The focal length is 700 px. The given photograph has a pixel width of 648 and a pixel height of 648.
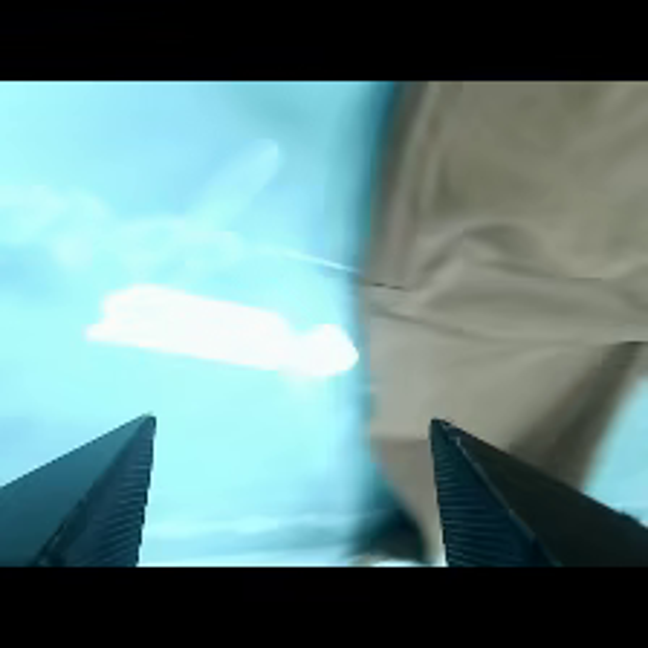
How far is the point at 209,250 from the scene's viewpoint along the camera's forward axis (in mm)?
230

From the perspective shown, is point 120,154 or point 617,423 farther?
point 617,423

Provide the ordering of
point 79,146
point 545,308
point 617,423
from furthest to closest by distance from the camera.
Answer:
point 617,423 → point 545,308 → point 79,146

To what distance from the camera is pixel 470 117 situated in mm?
204

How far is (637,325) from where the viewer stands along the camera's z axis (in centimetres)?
33.4

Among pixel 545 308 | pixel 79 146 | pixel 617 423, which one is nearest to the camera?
pixel 79 146

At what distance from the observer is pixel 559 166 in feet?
0.772

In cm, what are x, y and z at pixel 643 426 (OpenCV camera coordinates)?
(20.6, 5.5, 41.8)

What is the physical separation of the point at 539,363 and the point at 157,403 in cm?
17.1

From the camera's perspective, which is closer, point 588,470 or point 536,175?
point 536,175

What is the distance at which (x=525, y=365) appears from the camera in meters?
0.311

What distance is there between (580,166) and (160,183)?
142 millimetres

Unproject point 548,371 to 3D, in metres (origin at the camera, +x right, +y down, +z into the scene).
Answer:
(0.115, 0.017, 0.324)

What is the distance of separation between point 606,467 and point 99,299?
34.1 centimetres

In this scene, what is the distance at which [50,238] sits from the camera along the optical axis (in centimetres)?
20.6

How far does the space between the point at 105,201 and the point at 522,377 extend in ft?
0.663

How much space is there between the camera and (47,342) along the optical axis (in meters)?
0.227

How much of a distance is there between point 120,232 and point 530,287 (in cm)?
15.9

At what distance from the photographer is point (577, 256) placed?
0.897 feet

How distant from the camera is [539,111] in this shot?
0.706 feet

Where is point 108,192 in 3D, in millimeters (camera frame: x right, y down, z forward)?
(-57, -42, 205)

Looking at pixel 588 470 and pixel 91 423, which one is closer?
pixel 91 423
